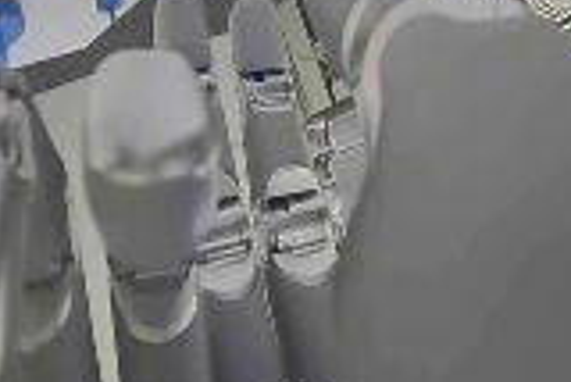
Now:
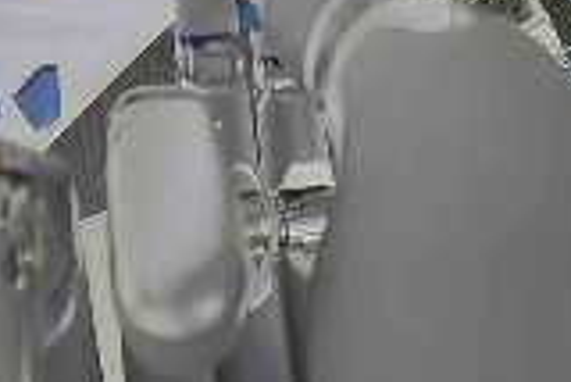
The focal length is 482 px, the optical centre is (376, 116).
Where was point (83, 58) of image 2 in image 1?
out of view
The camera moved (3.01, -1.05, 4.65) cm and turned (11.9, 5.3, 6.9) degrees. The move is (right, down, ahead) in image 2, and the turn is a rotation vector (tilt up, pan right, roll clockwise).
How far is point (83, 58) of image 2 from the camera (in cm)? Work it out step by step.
Same point in image 1: out of view, so can't triangulate
Depth by eye ≈ 20.5 cm
